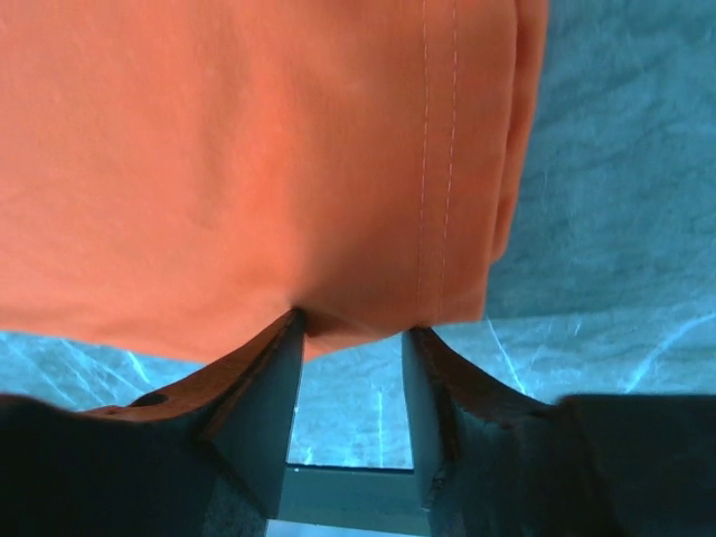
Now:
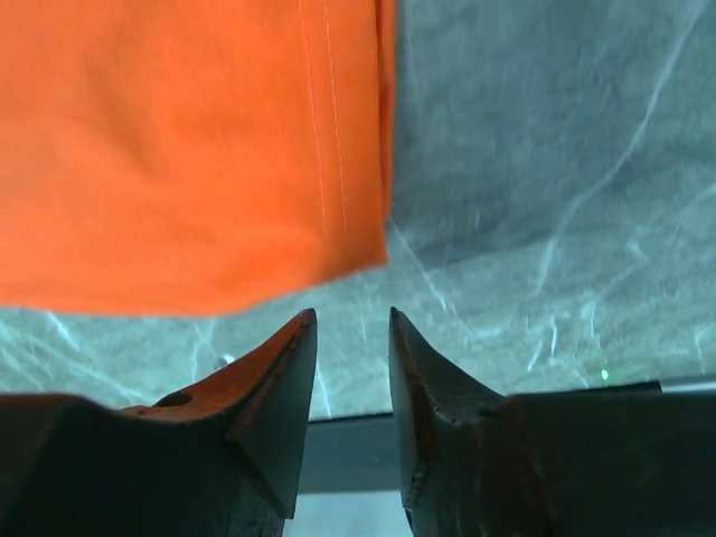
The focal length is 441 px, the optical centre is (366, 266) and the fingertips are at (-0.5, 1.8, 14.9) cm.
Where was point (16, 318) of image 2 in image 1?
[96, 351]
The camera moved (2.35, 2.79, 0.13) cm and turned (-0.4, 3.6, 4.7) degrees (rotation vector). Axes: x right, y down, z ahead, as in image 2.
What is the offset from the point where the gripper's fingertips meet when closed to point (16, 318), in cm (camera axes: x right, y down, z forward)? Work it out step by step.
In image 1: (96, 351)
Lens distortion: small
Corrected for the turn = (96, 351) rotated by (0.4, -3.6, -4.7) degrees = (65, 375)
Parallax in y = 375 - 318 = 57 px
Pixels from centre = 375 - 266 = 109 px
Depth = (focal length * move down - pixels from centre * move ahead) / parallax = (441 * 2.79 - 109 * 0.13) / 57 = (1230.39 - 14.17) / 57 = 1216.22 / 57 = 21.3 cm
Right of the camera ~ -17.2 cm
Down from the camera ~ 2.6 cm
Offset = (right, down, depth) - fingertips = (-17.2, 2.6, 21.3) - (-0.5, 1.8, 14.9) = (-16.7, 0.8, 6.4) cm
If I closed now, would that point be between the fingertips? no
